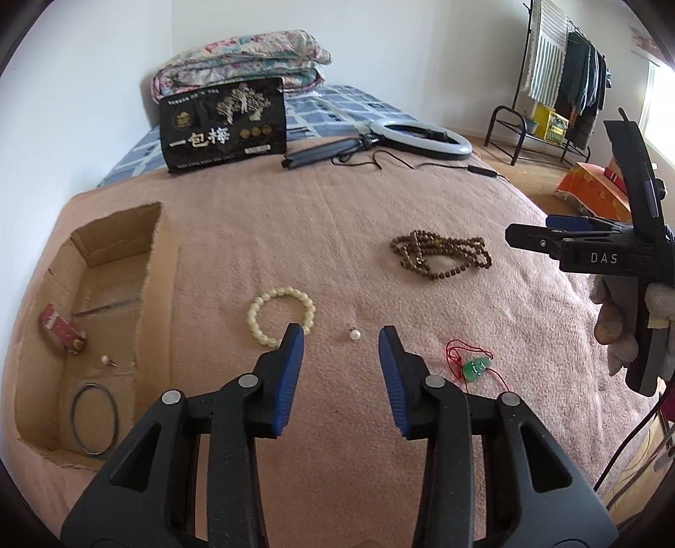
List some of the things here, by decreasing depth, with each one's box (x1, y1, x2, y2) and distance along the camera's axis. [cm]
1. floral quilt: [151, 30, 332, 102]; 76.4 cm
2. white ring light: [371, 119, 472, 159]; 48.0 cm
3. black package: [159, 78, 286, 172]; 37.3 cm
4. brown bead necklace: [391, 230, 492, 280]; 27.2 cm
5. pearl bracelet: [247, 286, 316, 348]; 22.2 cm
6. green jade pendant: [462, 356, 491, 383]; 18.3 cm

